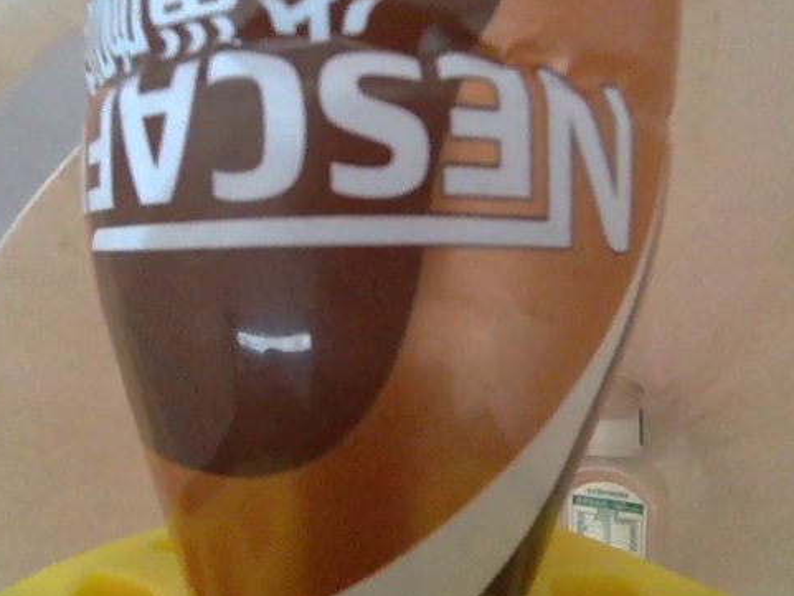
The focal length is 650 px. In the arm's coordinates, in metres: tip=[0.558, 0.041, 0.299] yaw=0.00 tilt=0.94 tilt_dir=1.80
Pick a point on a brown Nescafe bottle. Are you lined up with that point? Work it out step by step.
Brown Nescafe bottle: at (382, 235)
Spot straight below the gripper: (357, 537)
Offset right in the picture ≈ 0.020 m
Offset up in the picture ≈ 0.016 m
Picture right, in the arm's axes = (cos(yaw), sin(yaw)) = (cos(0.00), sin(0.00)) = (1.000, 0.000)
Picture up, in the arm's axes = (-sin(yaw), cos(yaw)) = (0.000, 1.000)
Move = offset right · picture right + offset up · picture up = 0.020 · (1.000, 0.000) + 0.016 · (0.000, 1.000) = (0.020, 0.016) m
Goal = tip + move = (0.558, 0.041) + (0.020, 0.016) = (0.578, 0.057) m
Length of the move = √(0.020² + 0.016²) = 0.026 m
Lined up (within 0.02 m)? 0.026 ≥ 0.02, so no
